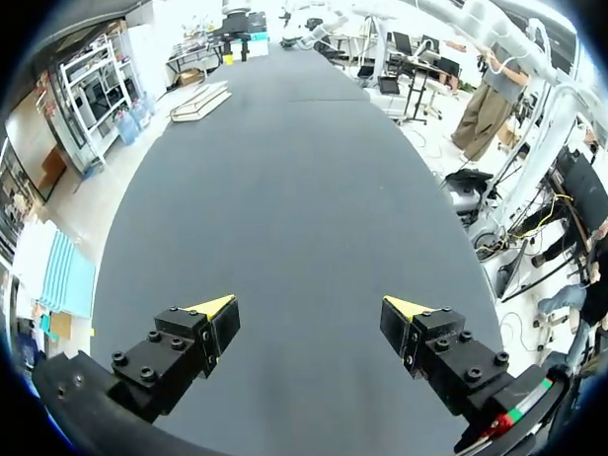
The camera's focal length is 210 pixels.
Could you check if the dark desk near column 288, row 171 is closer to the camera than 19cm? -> No.
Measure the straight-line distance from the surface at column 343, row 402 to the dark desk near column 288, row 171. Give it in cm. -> roughly 36.9cm
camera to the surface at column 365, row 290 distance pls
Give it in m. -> Roughly 0.249m from the viewpoint.
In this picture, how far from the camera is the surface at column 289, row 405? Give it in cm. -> It's 17.3cm away.
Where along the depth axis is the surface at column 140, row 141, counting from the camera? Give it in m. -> I'd say 2.067m.
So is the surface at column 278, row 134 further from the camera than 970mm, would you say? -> No.
